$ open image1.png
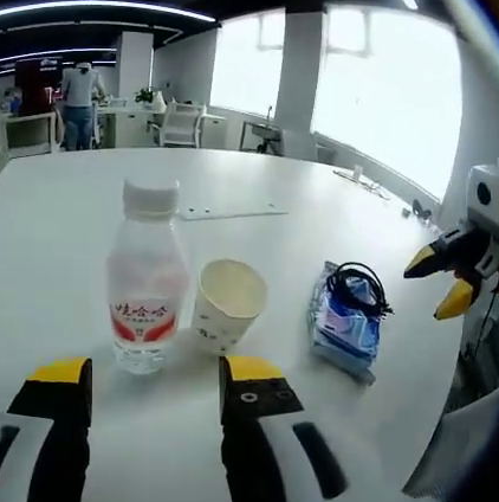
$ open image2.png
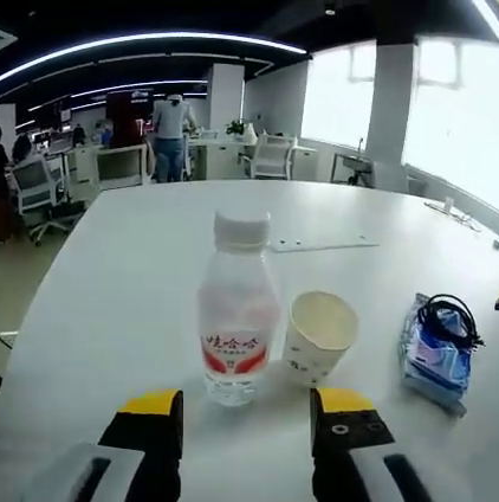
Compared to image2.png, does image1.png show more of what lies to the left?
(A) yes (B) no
(B) no
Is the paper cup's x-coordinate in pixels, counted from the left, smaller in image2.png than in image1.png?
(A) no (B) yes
(A) no
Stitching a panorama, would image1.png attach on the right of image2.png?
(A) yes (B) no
(A) yes
